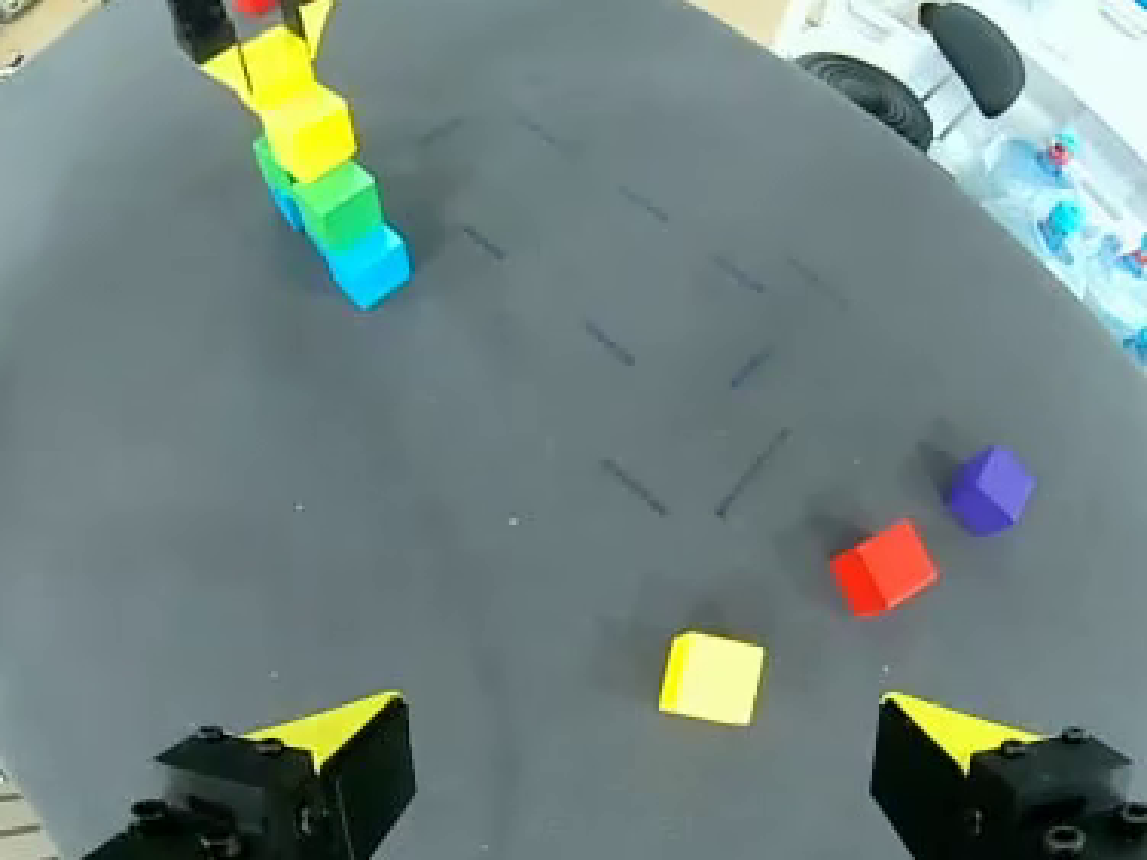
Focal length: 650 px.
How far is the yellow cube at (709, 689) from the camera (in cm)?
24.4
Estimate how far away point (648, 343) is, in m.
0.31
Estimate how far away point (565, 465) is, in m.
0.28
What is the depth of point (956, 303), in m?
0.36
